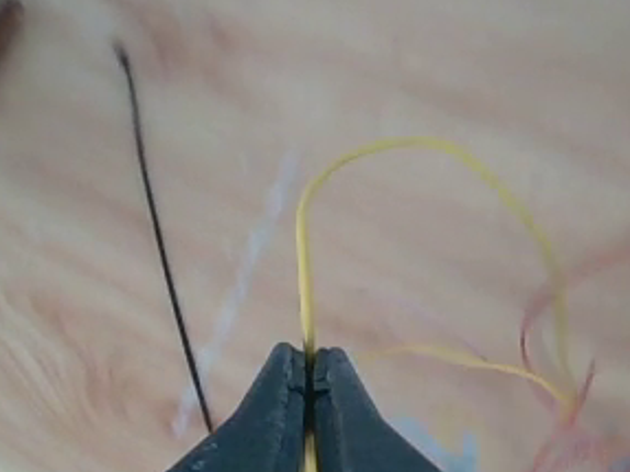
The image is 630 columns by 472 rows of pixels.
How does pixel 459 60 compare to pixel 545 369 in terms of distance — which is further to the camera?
pixel 459 60

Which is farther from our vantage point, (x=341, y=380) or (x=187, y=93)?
(x=187, y=93)

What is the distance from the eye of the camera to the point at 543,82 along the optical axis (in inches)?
18.97

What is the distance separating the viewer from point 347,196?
469 mm

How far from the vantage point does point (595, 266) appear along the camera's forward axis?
43.6 centimetres

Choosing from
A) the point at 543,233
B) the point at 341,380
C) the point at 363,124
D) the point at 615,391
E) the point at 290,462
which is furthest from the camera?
the point at 363,124

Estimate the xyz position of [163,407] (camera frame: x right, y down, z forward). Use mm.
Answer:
(-77, 88, 435)

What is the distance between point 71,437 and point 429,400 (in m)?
0.183

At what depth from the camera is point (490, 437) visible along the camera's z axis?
1.342 feet

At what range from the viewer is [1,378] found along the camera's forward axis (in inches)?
17.83

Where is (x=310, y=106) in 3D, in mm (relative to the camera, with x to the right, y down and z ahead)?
(-2, -74, 495)

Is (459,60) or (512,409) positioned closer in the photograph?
(512,409)

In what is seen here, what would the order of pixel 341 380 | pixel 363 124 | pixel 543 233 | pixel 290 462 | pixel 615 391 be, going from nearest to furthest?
pixel 290 462, pixel 341 380, pixel 615 391, pixel 543 233, pixel 363 124

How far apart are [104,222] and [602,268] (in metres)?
0.271

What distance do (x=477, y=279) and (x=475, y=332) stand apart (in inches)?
1.11

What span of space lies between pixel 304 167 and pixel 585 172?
15.2 cm

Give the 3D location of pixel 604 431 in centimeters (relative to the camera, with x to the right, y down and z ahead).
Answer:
(13.8, 9.3, 40.4)

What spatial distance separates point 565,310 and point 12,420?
0.291 meters

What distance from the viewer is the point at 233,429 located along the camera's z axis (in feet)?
0.344

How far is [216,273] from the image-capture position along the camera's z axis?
0.461 meters

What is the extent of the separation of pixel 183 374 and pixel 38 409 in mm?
79

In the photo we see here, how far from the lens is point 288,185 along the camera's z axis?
476mm

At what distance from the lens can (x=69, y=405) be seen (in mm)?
442
